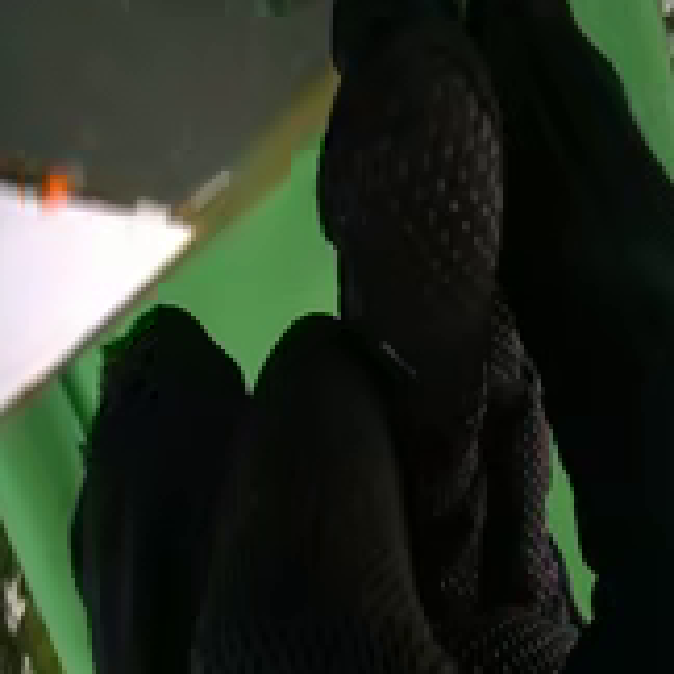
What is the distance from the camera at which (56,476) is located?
129.8 cm

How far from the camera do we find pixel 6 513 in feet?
4.15

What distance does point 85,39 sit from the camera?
133 millimetres

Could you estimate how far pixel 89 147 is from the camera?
0.18m

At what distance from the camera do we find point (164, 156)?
0.23 metres

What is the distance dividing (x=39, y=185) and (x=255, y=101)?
11.1 centimetres

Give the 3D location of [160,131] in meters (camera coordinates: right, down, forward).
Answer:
(-0.075, -0.049, 0.204)

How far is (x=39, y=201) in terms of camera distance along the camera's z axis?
183 millimetres

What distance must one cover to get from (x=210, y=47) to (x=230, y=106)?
0.05 metres

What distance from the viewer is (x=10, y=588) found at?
100.56 inches

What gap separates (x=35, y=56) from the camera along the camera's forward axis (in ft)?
0.41

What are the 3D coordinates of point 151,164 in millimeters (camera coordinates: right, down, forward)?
(-87, -46, 225)

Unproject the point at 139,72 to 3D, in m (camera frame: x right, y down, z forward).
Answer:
(-0.066, -0.050, 0.162)

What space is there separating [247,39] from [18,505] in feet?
4.45

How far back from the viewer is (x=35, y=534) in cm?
125.8
